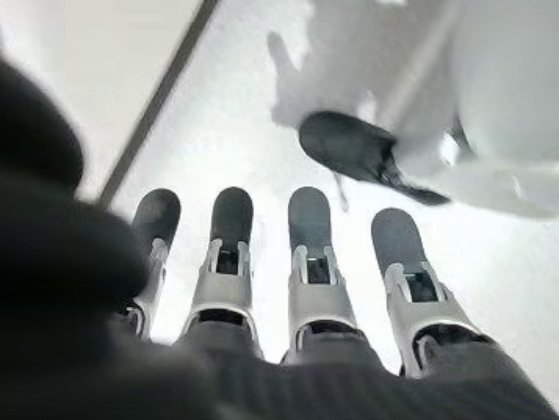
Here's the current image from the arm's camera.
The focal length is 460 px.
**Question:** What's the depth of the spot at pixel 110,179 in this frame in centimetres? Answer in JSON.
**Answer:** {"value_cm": 49.5}

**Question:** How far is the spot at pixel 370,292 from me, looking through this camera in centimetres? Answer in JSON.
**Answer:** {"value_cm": 55.4}

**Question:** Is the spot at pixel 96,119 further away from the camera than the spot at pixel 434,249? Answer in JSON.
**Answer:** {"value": false}

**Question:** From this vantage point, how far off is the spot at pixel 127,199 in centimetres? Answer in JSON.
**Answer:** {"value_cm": 55.1}

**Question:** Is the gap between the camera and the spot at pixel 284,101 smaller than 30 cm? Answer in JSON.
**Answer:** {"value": false}

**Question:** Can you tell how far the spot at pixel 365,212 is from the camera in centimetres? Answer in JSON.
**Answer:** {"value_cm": 54.8}

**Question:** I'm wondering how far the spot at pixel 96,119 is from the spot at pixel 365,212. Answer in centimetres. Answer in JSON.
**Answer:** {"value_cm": 31.1}

